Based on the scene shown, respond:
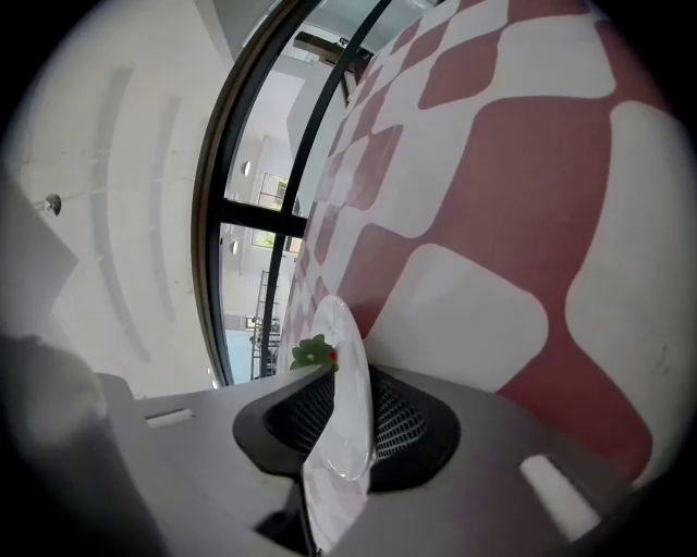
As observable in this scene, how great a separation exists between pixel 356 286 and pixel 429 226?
0.264 ft

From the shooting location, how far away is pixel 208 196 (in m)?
0.296

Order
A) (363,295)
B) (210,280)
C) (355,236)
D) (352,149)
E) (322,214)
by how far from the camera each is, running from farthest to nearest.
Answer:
(210,280) → (322,214) → (352,149) → (355,236) → (363,295)

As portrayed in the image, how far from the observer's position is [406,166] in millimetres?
102

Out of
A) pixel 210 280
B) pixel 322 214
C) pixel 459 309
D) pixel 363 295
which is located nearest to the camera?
pixel 459 309

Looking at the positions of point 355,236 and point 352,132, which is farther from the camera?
point 352,132

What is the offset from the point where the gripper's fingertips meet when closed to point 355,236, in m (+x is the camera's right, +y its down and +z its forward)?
(0.012, -0.096, 0.050)

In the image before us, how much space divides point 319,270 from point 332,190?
0.406 feet

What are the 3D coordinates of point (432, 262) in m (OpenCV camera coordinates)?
(0.044, -0.010, 0.082)

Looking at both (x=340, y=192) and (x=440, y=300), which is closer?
(x=440, y=300)

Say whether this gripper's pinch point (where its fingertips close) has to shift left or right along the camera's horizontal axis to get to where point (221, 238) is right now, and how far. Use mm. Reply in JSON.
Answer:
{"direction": "left", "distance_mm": 341}

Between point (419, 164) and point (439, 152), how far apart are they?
0.62 inches

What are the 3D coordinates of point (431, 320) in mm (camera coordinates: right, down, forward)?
(42, 20, 78)

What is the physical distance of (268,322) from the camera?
1.795 feet

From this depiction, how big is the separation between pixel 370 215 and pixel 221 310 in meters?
0.560

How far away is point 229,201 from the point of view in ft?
1.106

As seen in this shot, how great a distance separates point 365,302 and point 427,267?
6.0 cm

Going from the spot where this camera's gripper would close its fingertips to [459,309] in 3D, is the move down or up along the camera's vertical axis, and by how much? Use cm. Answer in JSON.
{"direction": "up", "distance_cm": 4.0}

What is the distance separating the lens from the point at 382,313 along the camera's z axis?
0.368ft

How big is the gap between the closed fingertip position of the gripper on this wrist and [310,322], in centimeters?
14.3

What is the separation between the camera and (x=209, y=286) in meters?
0.397

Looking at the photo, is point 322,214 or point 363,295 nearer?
point 363,295

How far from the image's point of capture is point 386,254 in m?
0.116

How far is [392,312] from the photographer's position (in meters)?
0.104

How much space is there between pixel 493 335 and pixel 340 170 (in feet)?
0.857

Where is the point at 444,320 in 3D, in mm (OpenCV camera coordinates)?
(46, 19, 72)

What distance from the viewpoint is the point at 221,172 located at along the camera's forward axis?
11.30 inches
